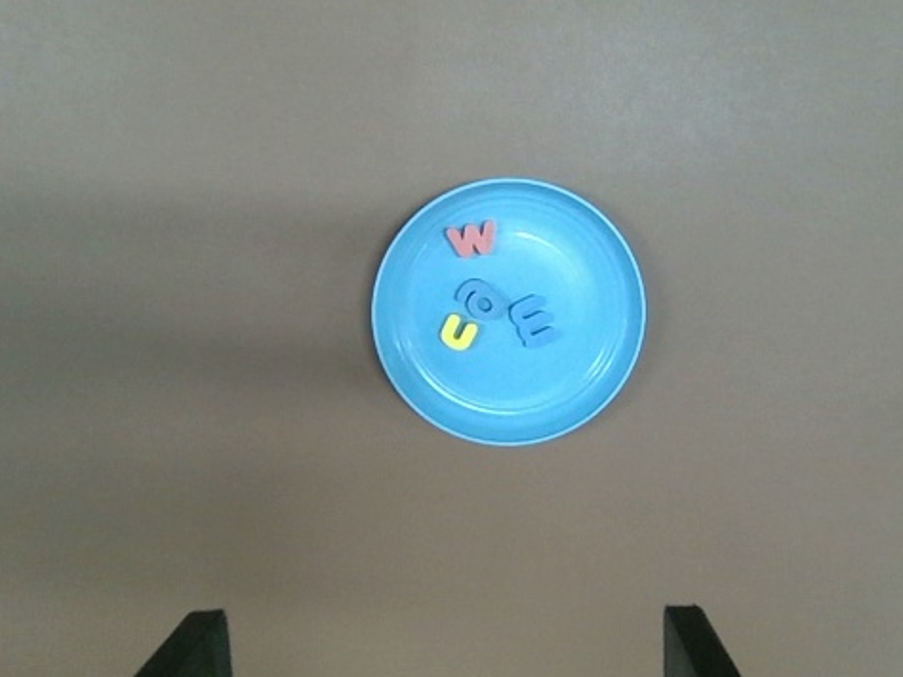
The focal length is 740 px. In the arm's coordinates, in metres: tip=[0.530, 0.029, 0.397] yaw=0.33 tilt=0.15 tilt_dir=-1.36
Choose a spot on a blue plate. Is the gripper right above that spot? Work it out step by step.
Blue plate: at (507, 307)
Where the gripper would land: (486, 291)
Gap right in the image ≈ 0.016 m
Gap up in the image ≈ -0.013 m
Image right, in the arm's axes = (cos(yaw), sin(yaw)) = (cos(0.33), sin(0.33)) = (0.946, 0.324)
Image up, in the arm's axes = (-sin(yaw), cos(yaw)) = (-0.324, 0.946)
Move = gap right × image right + gap up × image up = 0.016 × (0.946, 0.324) + (-0.013) × (-0.324, 0.946) = (0.019, -0.007) m
New position = tip + move = (0.530, 0.029) + (0.019, -0.007) = (0.549, 0.022) m
Length of the move = √(0.019² + (-0.007)²) = 0.02025 m
Lined up (within 0.02 m)? 0.02025 ≥ 0.02, so no
